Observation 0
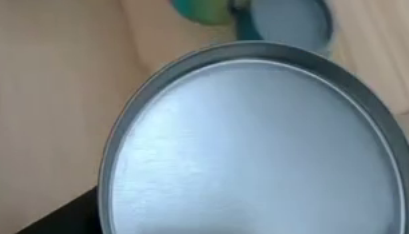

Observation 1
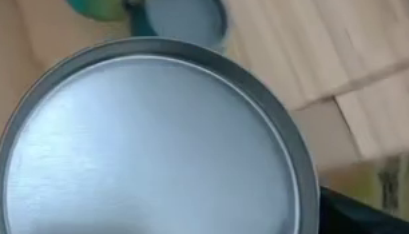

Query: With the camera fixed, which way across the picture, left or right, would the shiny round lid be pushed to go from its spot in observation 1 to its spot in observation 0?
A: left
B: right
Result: B
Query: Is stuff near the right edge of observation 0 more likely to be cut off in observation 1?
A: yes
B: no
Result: B
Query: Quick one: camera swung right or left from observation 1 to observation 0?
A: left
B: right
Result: A
